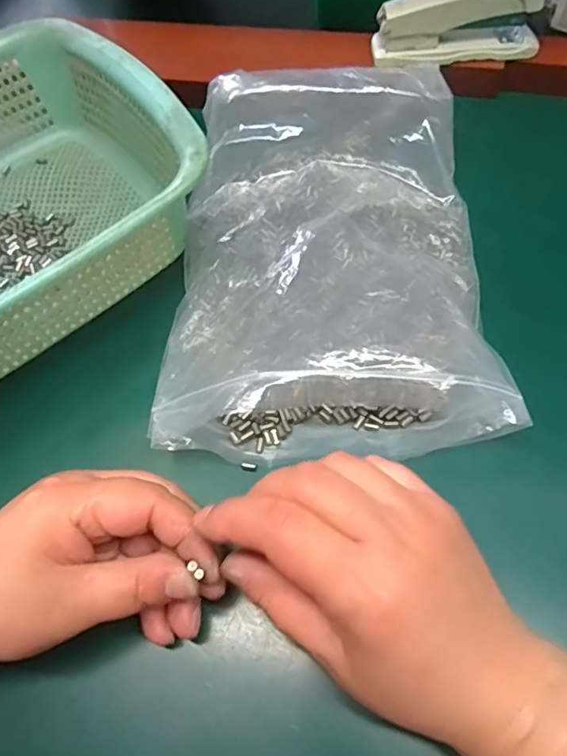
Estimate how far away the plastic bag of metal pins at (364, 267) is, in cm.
31.7
